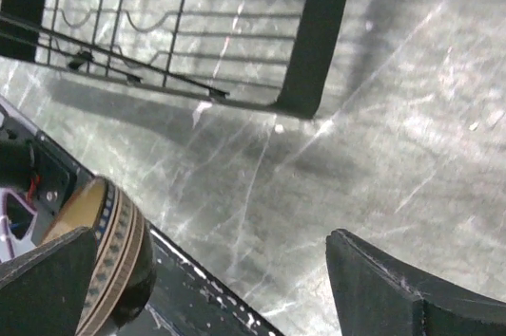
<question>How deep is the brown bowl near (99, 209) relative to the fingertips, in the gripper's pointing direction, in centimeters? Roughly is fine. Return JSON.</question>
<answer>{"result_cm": 6}</answer>
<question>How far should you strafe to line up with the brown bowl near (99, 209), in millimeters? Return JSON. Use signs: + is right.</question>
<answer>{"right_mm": -67}</answer>
